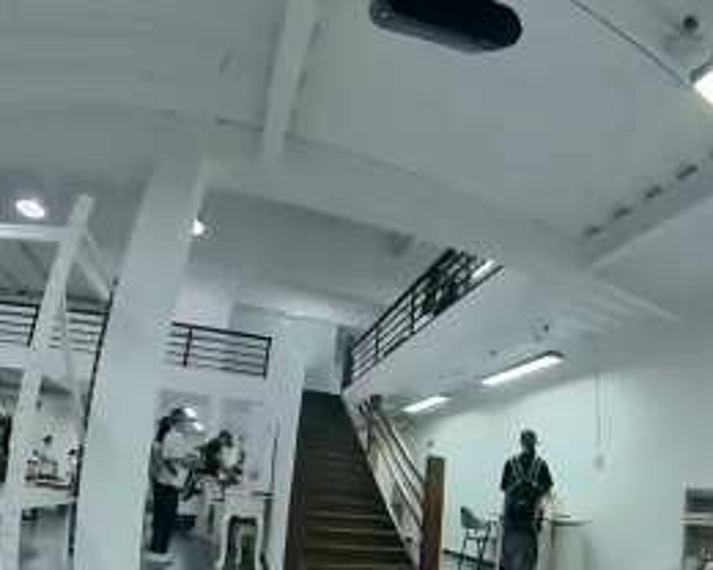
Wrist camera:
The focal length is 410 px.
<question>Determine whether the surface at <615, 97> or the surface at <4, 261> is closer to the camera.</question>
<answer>The surface at <4, 261></answer>
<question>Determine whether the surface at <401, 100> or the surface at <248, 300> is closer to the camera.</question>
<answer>The surface at <401, 100></answer>
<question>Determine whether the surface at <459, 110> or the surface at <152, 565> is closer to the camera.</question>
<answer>The surface at <459, 110></answer>
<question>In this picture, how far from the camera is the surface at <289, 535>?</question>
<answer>Roughly 2.97 m</answer>
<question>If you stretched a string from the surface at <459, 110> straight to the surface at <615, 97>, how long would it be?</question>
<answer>Roughly 0.71 m</answer>
